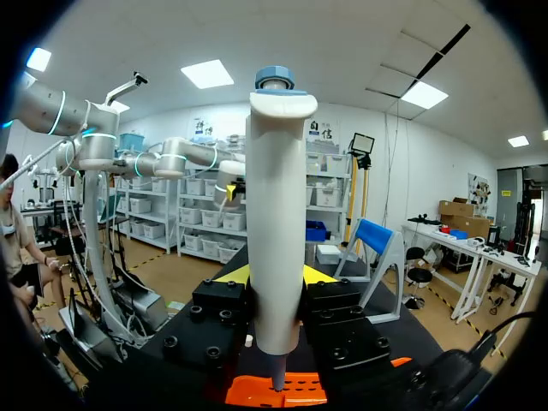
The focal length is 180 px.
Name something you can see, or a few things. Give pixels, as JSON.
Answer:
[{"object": "pipette", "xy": [276, 223]}, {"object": "bin", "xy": [250, 391]}]

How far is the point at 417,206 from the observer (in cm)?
248.6

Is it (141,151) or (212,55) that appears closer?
(212,55)

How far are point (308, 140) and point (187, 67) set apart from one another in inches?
82.41

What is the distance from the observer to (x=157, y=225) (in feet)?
8.800

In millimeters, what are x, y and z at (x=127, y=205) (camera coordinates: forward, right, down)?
(2509, -2812, 101)

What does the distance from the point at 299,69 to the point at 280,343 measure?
8.002 ft

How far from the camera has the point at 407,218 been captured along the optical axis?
2.515m

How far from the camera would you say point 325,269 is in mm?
790

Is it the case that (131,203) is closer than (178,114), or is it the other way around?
(131,203)

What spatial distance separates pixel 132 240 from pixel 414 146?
553.9 centimetres

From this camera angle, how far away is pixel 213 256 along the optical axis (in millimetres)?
2328

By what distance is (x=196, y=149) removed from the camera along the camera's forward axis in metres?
0.774

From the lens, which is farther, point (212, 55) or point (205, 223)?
point (205, 223)

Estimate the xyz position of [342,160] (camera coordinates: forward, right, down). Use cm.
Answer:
(209.0, 80.1, -48.1)

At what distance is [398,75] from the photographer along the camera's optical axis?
4.704 feet

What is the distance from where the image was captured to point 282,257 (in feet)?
0.261

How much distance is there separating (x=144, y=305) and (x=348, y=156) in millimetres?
2483
